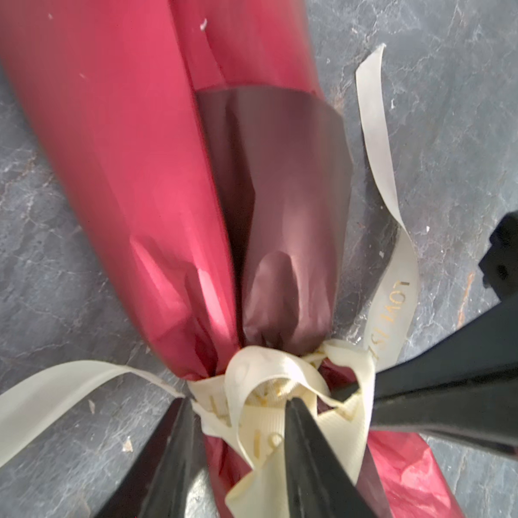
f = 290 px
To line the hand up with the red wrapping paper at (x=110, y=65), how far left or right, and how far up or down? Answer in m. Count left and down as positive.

[+0.035, -0.094]

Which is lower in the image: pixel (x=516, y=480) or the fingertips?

pixel (x=516, y=480)

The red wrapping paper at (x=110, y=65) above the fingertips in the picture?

yes

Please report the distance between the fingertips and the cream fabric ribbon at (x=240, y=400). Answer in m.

0.006

